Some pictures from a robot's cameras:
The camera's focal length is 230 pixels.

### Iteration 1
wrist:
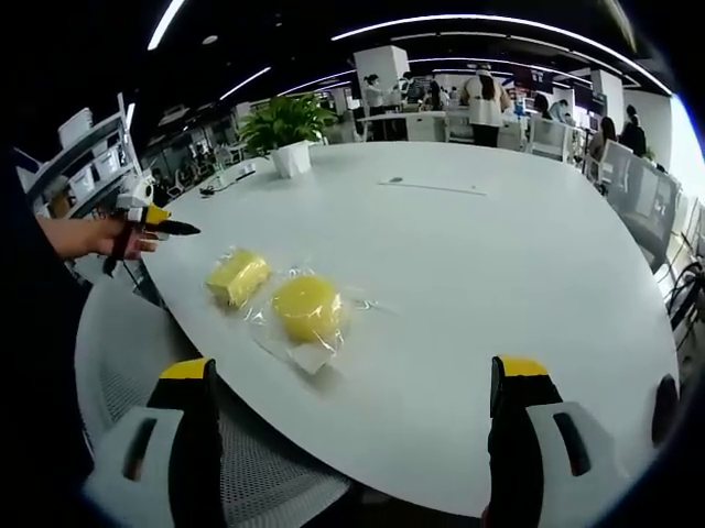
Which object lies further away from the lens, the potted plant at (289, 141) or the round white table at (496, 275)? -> the potted plant
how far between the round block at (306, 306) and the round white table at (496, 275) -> roughly 251 mm

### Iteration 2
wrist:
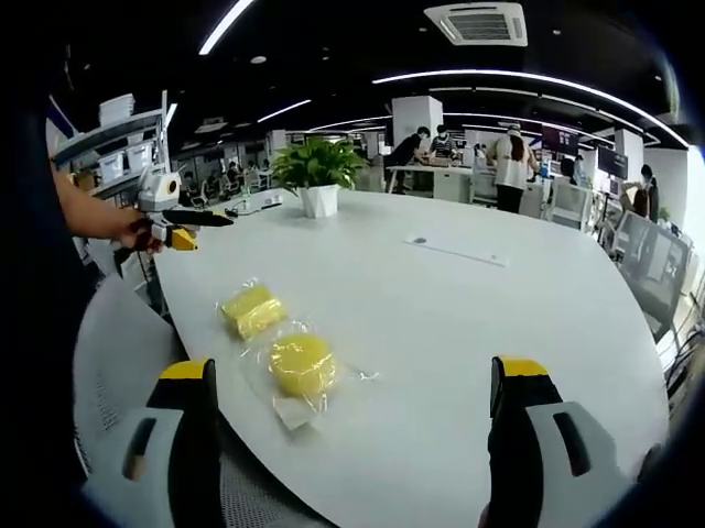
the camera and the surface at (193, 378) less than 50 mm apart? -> no
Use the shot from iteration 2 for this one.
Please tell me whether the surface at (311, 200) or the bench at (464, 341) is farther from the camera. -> the surface at (311, 200)
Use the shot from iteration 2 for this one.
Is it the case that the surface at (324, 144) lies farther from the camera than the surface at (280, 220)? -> no
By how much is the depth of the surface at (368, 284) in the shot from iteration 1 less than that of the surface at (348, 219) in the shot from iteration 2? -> 541 mm
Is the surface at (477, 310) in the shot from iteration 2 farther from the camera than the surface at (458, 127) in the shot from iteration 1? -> no
